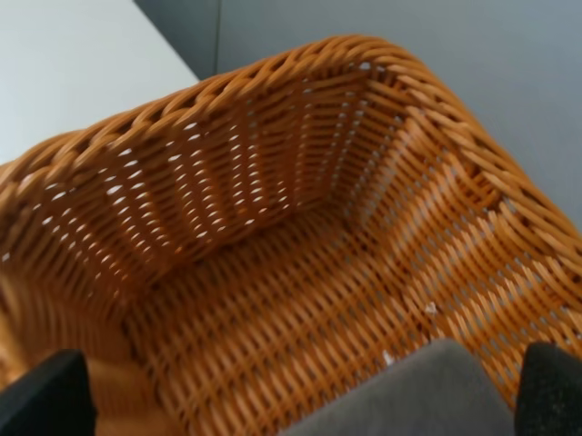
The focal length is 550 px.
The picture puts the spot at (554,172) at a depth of 358 millimetres.
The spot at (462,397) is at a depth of 255 millimetres.
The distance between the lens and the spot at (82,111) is 318 millimetres.
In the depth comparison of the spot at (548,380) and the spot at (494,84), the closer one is the spot at (548,380).
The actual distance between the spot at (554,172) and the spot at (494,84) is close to 71 millimetres.
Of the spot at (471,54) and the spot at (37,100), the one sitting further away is the spot at (471,54).
